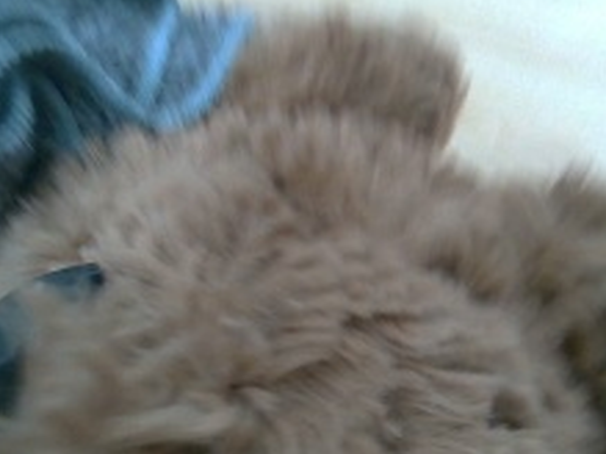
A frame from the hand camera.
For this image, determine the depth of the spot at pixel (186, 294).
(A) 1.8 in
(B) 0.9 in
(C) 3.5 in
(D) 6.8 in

(C) 3.5 in

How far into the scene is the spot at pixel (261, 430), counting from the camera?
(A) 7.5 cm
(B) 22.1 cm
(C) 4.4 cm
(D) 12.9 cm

(A) 7.5 cm

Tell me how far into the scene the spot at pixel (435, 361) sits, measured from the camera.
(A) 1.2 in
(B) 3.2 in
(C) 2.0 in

(B) 3.2 in

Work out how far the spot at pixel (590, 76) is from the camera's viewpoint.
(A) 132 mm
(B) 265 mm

(B) 265 mm

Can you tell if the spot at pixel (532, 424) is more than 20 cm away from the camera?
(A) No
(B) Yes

(A) No

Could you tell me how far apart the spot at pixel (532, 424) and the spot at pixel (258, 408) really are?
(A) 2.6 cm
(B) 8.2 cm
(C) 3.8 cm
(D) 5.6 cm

(C) 3.8 cm

